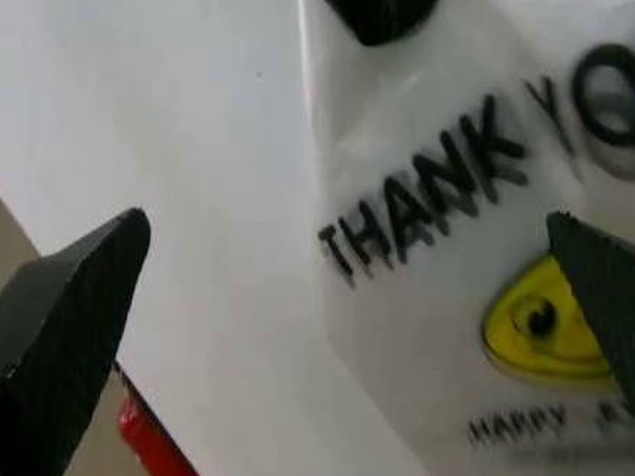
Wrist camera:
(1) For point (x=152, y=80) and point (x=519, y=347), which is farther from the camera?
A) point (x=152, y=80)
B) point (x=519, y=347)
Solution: A)
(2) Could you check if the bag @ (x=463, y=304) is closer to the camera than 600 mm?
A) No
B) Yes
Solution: B)
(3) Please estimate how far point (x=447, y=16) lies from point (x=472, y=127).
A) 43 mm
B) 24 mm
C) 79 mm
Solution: A)
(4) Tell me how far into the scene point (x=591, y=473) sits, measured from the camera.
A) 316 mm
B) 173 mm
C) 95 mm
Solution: A)
